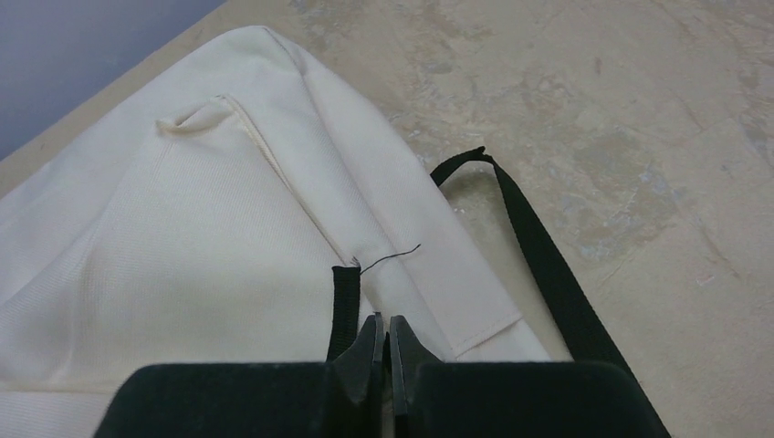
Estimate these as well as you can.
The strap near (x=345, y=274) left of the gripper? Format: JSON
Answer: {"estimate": true}
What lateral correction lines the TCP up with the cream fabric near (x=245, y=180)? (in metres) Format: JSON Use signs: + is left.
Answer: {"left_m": 0.066}
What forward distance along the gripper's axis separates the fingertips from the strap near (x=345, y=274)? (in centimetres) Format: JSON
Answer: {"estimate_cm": 2.6}
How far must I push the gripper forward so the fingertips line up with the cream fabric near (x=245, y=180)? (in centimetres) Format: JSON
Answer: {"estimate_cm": 6.8}
